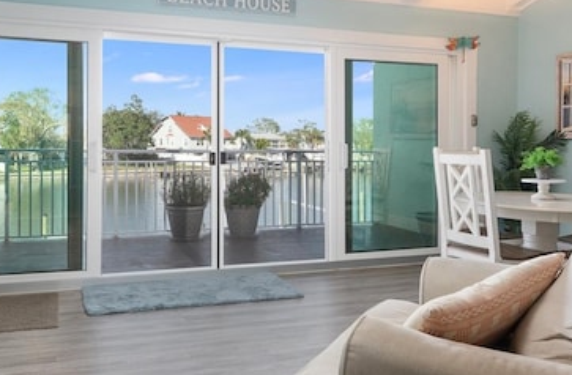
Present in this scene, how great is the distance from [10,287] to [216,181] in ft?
5.68

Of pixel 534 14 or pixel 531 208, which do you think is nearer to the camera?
pixel 531 208

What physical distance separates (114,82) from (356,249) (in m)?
3.09

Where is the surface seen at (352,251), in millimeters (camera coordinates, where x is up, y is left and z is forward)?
(-555, -568, 4431)

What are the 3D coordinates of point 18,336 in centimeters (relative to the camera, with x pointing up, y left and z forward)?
(-83, 151, 259)

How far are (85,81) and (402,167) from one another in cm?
295

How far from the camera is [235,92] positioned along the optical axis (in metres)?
4.85

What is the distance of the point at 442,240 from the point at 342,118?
1440mm

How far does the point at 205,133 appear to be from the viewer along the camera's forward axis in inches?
178

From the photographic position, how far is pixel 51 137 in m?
3.35

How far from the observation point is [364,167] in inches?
178

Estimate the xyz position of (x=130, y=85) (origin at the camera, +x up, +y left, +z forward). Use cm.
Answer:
(115, 176, 511)

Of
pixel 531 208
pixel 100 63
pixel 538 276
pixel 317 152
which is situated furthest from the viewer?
pixel 317 152

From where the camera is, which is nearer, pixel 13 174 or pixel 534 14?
pixel 13 174

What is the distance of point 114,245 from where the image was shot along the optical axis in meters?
4.99

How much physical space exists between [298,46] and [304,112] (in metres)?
1.37

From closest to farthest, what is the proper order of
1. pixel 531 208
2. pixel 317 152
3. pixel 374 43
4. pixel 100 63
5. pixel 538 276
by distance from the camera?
pixel 538 276 → pixel 531 208 → pixel 100 63 → pixel 374 43 → pixel 317 152

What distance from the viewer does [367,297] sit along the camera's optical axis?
3.60 metres

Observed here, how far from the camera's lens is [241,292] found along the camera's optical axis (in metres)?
3.51

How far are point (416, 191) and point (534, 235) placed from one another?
1.55 m

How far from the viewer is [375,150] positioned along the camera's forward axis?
14.8 ft

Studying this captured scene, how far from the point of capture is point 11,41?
10.5 feet

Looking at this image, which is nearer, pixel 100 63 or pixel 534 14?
pixel 100 63
